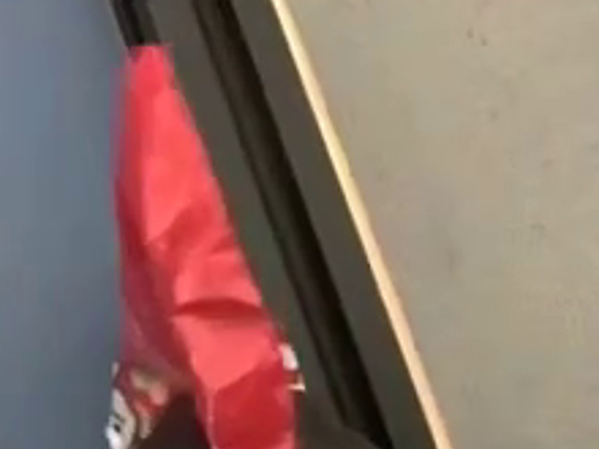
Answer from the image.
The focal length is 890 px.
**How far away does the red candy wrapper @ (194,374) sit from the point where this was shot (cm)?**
The camera is 8.4 centimeters from the red candy wrapper @ (194,374).

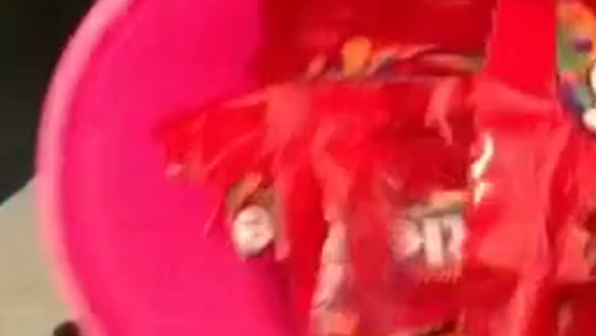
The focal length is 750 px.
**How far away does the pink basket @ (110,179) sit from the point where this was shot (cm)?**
The camera is 16.3 centimeters from the pink basket @ (110,179).

